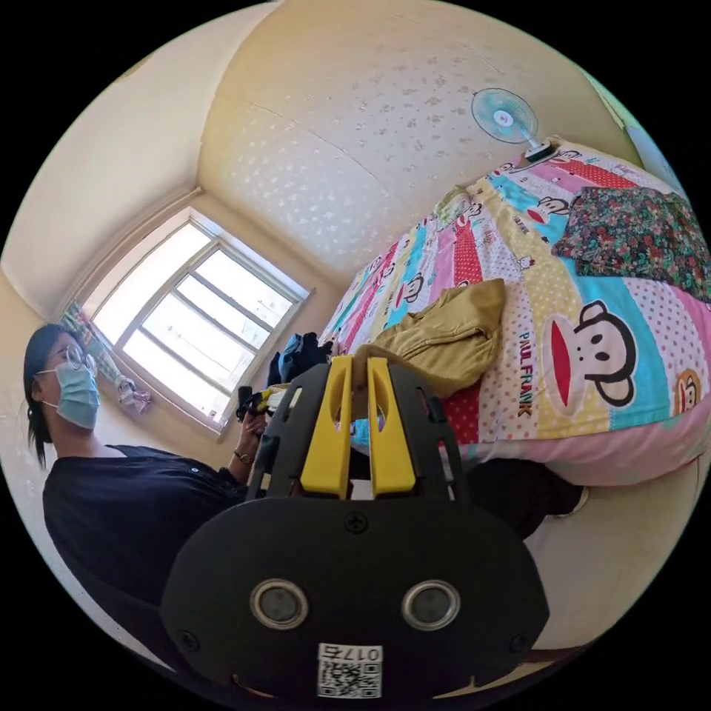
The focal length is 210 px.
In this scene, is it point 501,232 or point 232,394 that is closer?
point 501,232

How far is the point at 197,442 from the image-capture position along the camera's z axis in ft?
5.148

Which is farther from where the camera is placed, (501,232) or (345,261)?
(345,261)

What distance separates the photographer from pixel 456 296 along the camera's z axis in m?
0.586

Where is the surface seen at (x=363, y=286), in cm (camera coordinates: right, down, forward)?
(8.7, -64.2, 170.4)

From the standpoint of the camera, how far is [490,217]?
68.0cm

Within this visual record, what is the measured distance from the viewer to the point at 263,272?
2.430m

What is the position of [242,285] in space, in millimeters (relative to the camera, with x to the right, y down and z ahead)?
(-1401, -972, 2313)

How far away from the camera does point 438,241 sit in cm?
104.5

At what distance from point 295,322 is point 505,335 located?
7.305 feet

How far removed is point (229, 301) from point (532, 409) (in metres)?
2.740

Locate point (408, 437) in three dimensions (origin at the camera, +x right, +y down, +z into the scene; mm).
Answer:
(20, 27, 72)

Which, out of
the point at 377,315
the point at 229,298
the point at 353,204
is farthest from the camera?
the point at 229,298

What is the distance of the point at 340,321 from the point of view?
1615 mm

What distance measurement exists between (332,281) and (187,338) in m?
1.911

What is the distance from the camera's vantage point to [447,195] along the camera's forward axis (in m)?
1.115

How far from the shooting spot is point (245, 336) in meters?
2.227

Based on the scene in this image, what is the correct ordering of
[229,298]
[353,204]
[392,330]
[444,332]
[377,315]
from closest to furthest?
1. [444,332]
2. [392,330]
3. [377,315]
4. [353,204]
5. [229,298]

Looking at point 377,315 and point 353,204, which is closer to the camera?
point 377,315

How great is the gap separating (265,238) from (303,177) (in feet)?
3.341

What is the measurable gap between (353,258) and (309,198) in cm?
81.5

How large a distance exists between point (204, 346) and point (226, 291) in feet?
2.430

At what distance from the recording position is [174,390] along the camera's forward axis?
5.500ft
